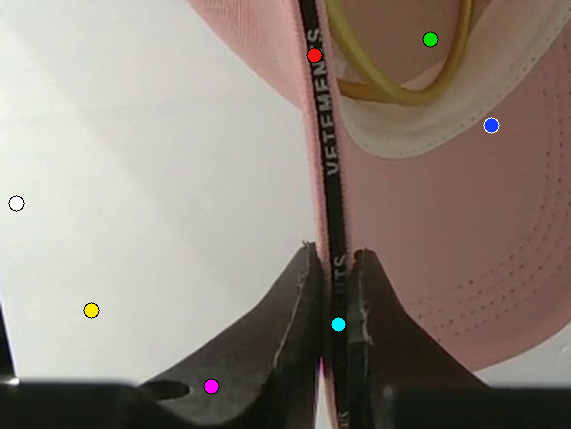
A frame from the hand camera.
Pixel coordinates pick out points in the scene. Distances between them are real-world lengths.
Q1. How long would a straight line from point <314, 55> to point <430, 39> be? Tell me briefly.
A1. Between point <314, 55> and point <430, 39>, the distance is 11.9 cm.

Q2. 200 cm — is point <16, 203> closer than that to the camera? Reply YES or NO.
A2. YES.

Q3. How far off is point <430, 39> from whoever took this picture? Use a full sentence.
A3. As far as I can tell, point <430, 39> is 22.8 cm from the camera.

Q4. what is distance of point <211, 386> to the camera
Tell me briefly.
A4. Point <211, 386> appears at a camera distance of 8.1 cm.

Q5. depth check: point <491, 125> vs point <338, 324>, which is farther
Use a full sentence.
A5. In terms of distance to the camera, between point <491, 125> and point <338, 324> the larger belongs to point <491, 125>.

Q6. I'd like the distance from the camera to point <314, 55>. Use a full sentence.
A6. In this image, the depth of point <314, 55> is roughly 12.1 cm.

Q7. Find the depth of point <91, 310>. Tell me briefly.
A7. Looking through the camera, point <91, 310> is about 89.8 cm away.

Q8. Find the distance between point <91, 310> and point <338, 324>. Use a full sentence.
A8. A string stretched from point <91, 310> to point <338, 324> would measure 81.5 cm.

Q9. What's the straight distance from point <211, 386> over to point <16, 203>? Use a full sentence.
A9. A string stretched from point <211, 386> to point <16, 203> would measure 90.4 cm.

